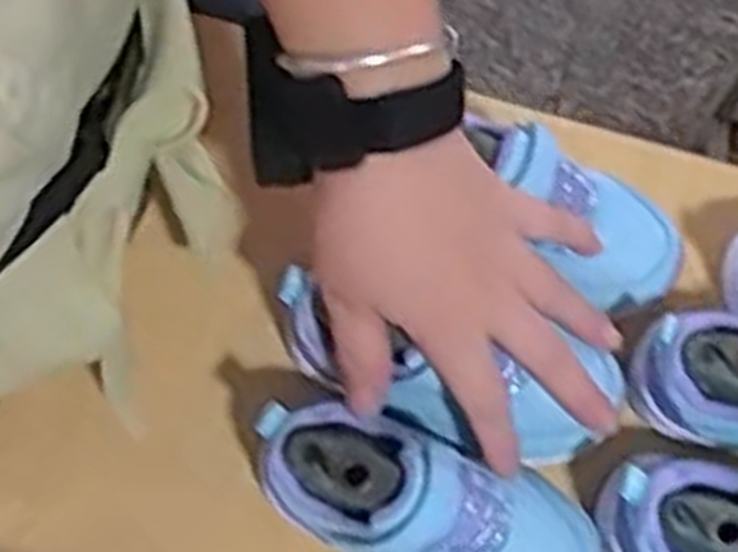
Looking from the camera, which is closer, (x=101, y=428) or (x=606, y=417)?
(x=606, y=417)

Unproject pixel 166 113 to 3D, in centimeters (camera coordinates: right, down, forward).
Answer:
(-7.9, -6.4, 48.2)

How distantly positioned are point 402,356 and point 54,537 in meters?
0.194

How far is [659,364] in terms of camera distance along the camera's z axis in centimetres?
53.1

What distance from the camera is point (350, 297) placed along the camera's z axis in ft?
1.572

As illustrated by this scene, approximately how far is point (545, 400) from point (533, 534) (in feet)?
0.187

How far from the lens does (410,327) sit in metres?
0.489

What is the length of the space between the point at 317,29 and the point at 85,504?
276 mm

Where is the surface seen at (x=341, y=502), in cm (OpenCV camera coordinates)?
(-1.1, 9.3, 51.4)

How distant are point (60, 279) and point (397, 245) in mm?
128

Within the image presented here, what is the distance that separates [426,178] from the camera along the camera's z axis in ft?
1.473

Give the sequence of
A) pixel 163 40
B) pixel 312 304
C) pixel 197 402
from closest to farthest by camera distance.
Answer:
1. pixel 163 40
2. pixel 312 304
3. pixel 197 402

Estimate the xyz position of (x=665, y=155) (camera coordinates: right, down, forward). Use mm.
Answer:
(150, -61, 606)

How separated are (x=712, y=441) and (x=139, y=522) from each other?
0.884 feet

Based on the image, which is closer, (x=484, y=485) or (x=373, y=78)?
(x=373, y=78)

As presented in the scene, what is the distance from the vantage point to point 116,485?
597mm

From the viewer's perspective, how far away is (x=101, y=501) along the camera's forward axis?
1.950 feet

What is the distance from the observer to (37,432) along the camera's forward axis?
59.9 cm

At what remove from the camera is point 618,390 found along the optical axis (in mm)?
563

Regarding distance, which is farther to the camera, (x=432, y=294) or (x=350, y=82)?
(x=432, y=294)

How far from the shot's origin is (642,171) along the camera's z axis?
0.613 m

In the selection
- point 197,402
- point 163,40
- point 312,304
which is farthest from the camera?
point 197,402

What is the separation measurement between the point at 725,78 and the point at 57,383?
1.047 m
